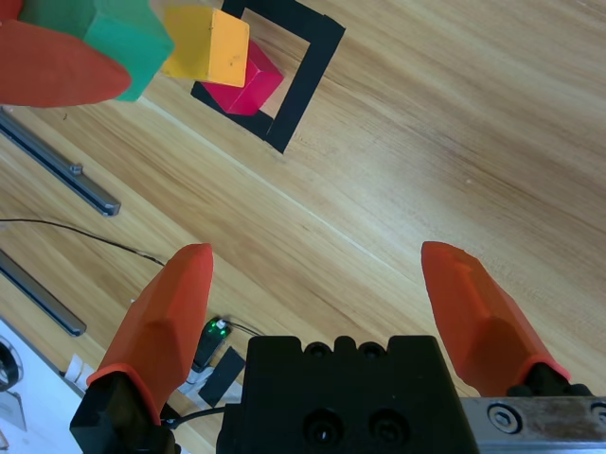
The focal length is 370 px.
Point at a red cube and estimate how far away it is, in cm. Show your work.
Pixel: (263, 78)
Edges: (220, 105), (270, 61)
Span in the image = √((270 − 220)² + (105 − 61)²) = 67 px
Actual span ≈ 5.0 cm
Depth = focal length × actual span / span in the image = 370 × 5.0 / 67 = 27.6 cm
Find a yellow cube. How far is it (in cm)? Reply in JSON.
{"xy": [209, 37], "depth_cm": 21.6}
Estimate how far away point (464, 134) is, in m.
0.248
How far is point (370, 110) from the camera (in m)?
0.268
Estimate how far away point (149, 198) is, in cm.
37.3
